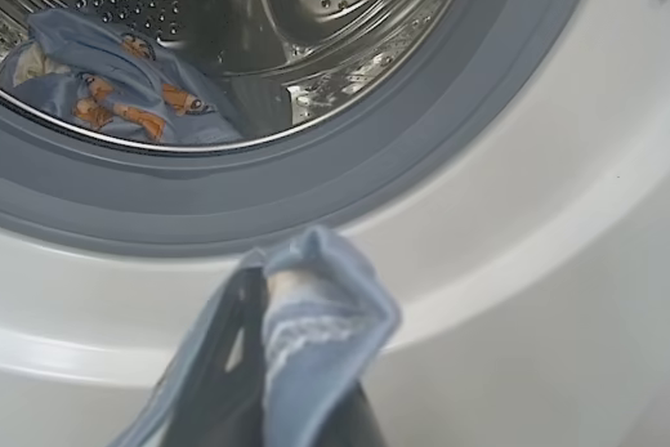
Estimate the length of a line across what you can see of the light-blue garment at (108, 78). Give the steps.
Actual size ≈ 16.8 cm
Opposite edges: (12, 49), (229, 115)
Size in the image = √((229 - 12)² + (115 - 49)²) = 227 px
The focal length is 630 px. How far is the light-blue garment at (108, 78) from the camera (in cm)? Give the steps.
Depth = focal length · actual size / size in the image = 630 · 16.8 / 227 = 46.6 cm
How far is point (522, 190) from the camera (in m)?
0.294
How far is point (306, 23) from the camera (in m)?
0.631
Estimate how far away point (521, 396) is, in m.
0.369
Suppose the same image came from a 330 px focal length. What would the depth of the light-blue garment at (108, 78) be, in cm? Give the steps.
Depth = focal length · actual size / size in the image = 330 · 16.8 / 227 = 24.4 cm
